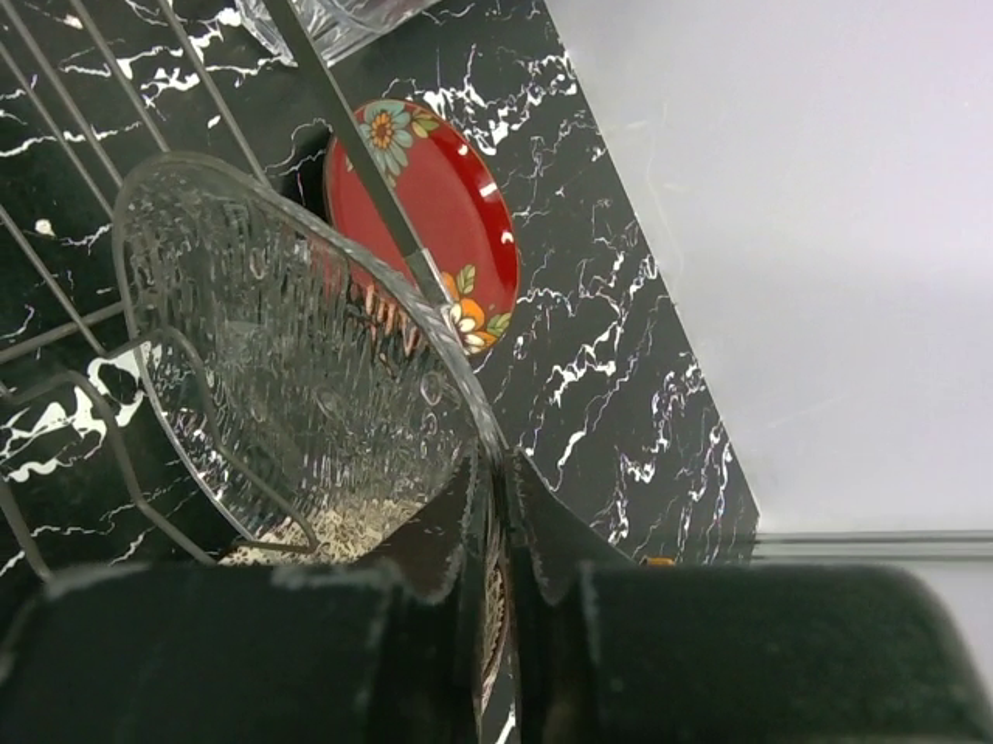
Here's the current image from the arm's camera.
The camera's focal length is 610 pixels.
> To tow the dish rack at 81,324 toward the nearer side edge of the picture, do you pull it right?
no
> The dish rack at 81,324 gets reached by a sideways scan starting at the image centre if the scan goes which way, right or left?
left
